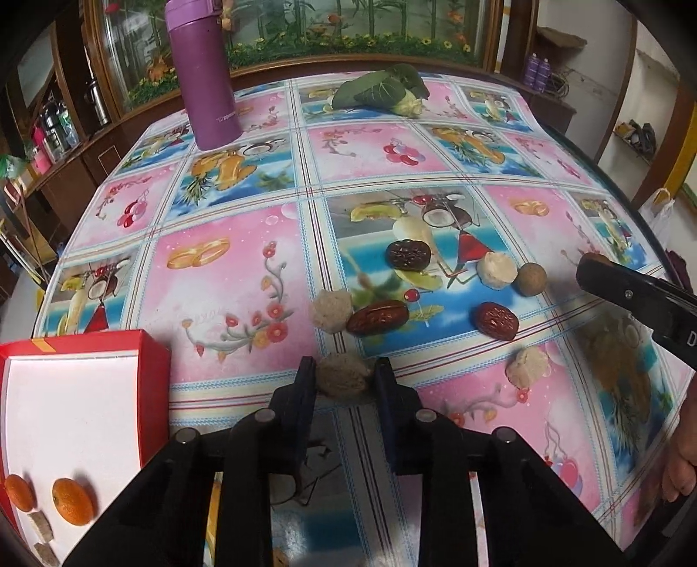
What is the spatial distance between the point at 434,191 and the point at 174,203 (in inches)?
9.43

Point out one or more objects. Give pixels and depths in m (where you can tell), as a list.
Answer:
- red box [78,349]
- round brown fruit [531,279]: 0.140 m
- tablecloth [244,279]: 0.161 m

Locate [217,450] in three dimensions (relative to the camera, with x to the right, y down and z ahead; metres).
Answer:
(-0.039, 0.047, 0.065)

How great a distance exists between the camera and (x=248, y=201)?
0.20 metres

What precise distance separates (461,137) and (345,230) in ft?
0.78

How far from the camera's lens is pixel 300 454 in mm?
71

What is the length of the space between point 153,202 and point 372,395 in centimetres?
27.5

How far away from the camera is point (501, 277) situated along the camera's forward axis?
0.477 ft

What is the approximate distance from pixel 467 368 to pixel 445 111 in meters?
0.40

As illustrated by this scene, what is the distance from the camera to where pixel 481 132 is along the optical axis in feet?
0.97

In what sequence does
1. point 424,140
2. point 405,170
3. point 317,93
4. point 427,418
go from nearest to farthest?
point 427,418
point 405,170
point 424,140
point 317,93

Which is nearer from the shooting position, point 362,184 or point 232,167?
point 362,184

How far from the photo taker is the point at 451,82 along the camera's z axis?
0.35 meters

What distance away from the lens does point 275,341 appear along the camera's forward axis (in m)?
0.14

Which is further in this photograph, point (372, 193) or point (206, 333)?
point (372, 193)

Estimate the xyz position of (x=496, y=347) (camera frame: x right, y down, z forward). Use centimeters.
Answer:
(8.6, 3.0, 13.4)

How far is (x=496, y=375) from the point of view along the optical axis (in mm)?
125

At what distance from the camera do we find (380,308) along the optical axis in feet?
0.44
